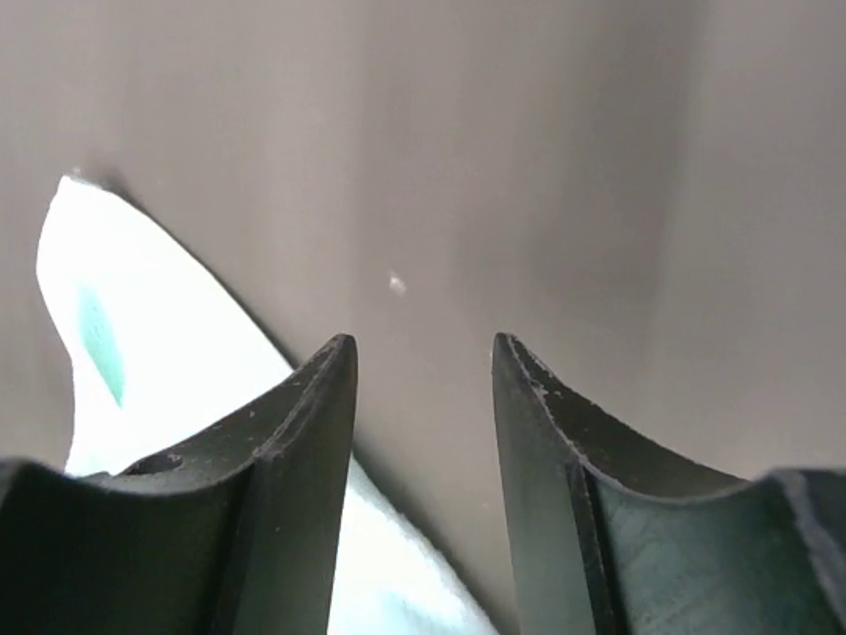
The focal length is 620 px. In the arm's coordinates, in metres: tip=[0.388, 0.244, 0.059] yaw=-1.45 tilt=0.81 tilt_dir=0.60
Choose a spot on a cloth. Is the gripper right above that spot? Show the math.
Cloth: at (169, 357)
Where the gripper would land: (484, 311)
Gap right in the picture ≈ -0.137 m
Gap up in the picture ≈ -0.036 m
Picture right, in the arm's axes = (cos(yaw), sin(yaw)) = (cos(-1.45), sin(-1.45)) = (0.121, -0.993)
Picture up, in the arm's axes = (-sin(yaw), cos(yaw)) = (0.993, 0.121)
Move = gap right * picture right + gap up * picture up = -0.137 * (0.121, -0.993) + (-0.036) * (0.993, 0.121) = (-0.052, 0.132) m
New position = tip + move = (0.388, 0.244) + (-0.052, 0.132) = (0.336, 0.376) m
Length of the move = sqrt((-0.052)^2 + 0.132^2) = 0.142 m
Lined up (within 0.02 m)? 0.142 >= 0.02, so no
